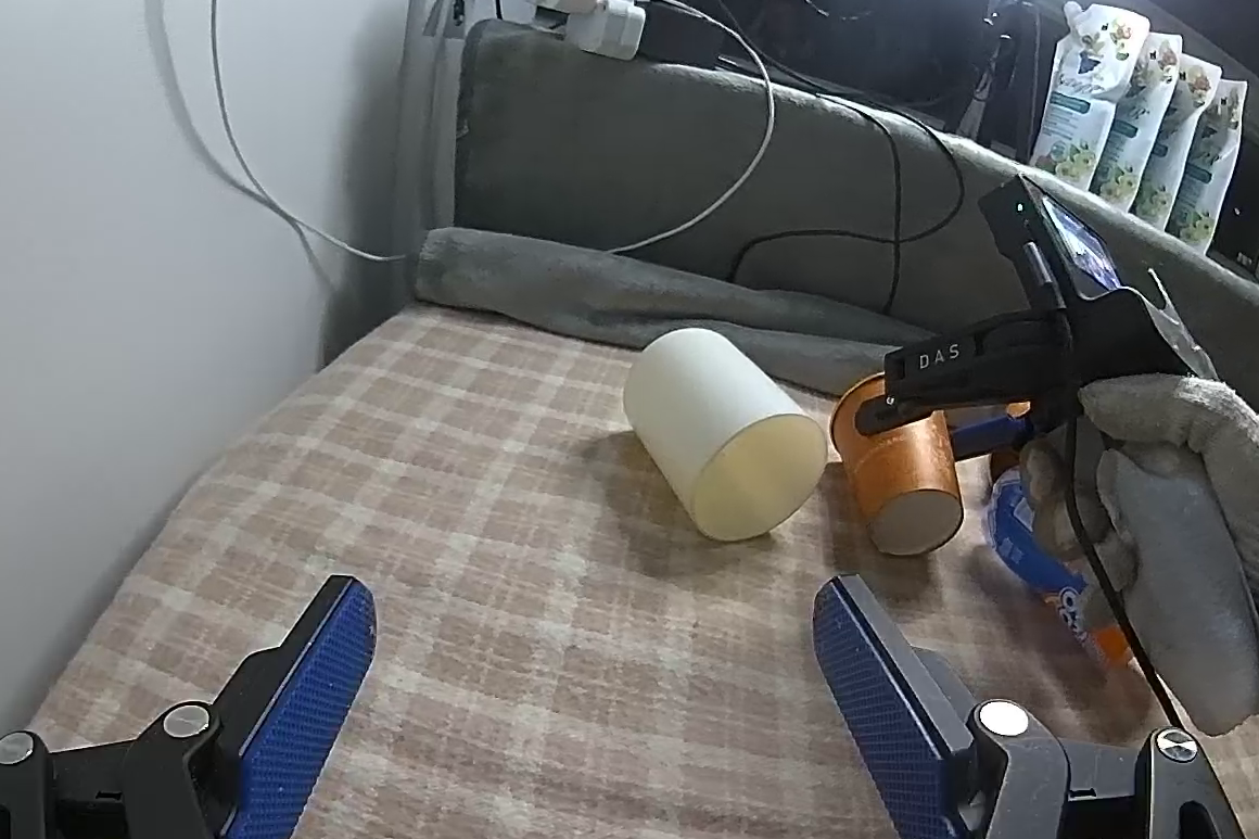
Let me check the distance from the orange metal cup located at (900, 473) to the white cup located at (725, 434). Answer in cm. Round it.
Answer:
10
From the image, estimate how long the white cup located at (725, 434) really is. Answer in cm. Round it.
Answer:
11
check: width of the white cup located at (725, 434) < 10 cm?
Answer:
yes
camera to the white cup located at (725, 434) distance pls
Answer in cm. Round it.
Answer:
28
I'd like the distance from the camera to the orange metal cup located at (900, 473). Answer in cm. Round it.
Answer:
31
